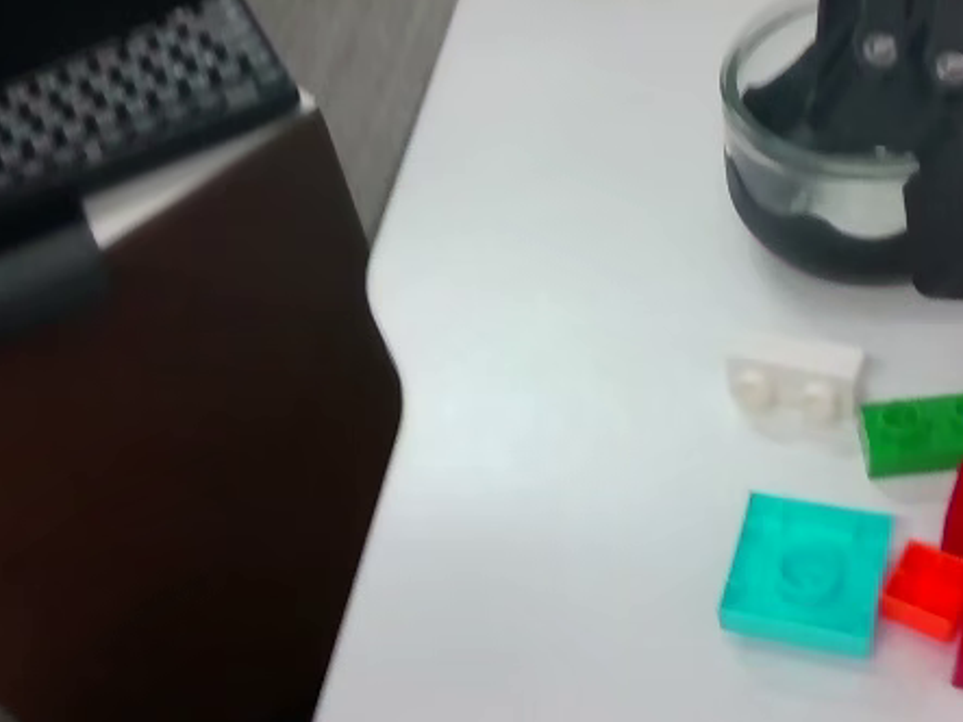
(1) What's the distance to the teacup from the camera position? I need it in mm. No need to be exact. Number only.
Solution: 308
(2) Please tell me the depth of the keyboard as seen from the camera. I need it in mm. No need to be exact. Number only.
Solution: 748
(3) Estimate how far from the lens the teal block is. I need it in mm. No need to be exact. Number only.
Solution: 282
(4) Is the width of the teal block above 60 mm? Answer yes or no.
Solution: no
(5) How far is the teal block @ column 807, row 573 from the teacup @ column 840, row 203? I need it in mm. No need to be exact. Number only.
Solution: 88
